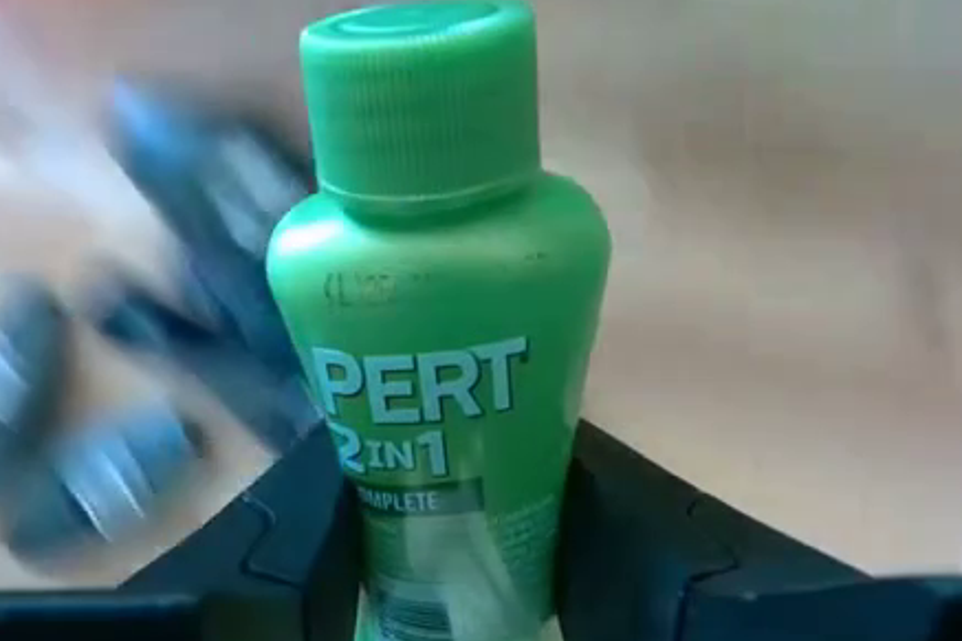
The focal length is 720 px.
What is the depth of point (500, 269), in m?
0.065
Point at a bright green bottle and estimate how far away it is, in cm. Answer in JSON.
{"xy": [443, 250], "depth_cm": 6.4}
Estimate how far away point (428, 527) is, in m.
0.078
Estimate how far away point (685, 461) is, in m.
0.210
